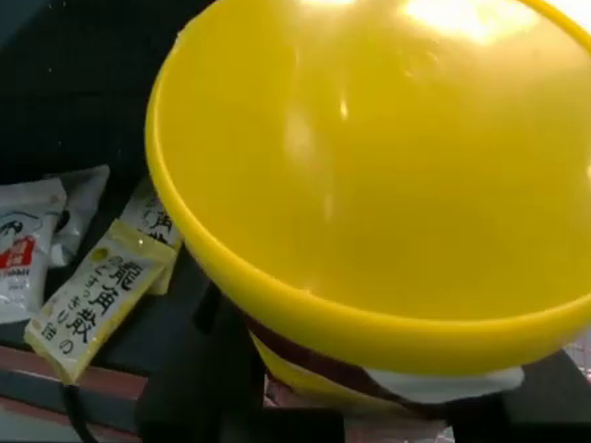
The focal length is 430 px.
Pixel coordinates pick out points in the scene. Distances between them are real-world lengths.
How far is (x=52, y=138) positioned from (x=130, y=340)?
0.366 m

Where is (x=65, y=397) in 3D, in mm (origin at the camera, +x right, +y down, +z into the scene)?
(-510, 390, 974)

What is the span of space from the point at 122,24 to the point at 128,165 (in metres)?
0.257

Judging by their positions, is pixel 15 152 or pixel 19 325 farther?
pixel 15 152

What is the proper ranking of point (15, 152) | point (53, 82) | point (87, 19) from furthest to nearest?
point (15, 152)
point (53, 82)
point (87, 19)

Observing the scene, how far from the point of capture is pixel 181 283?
21.85 inches

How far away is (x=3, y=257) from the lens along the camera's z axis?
620 mm

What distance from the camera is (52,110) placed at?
63.3 centimetres

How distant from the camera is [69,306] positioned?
1.809ft

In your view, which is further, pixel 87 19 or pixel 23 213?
pixel 23 213

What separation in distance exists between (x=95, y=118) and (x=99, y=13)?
7.07 inches

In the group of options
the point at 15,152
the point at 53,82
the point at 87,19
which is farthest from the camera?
the point at 15,152

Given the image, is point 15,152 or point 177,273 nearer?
point 177,273

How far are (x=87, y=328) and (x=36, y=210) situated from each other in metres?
0.230

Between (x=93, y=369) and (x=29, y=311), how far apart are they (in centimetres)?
14.4

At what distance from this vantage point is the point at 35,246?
23.94 inches

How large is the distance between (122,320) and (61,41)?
0.342 meters

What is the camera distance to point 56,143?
695mm

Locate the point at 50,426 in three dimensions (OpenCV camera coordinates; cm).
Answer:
(-57.1, 47.9, 102.7)

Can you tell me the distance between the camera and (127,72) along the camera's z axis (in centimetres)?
52.7

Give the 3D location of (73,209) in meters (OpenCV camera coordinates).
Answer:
(-0.331, -0.018, 0.655)

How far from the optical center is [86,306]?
1.783ft

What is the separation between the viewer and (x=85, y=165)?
720mm
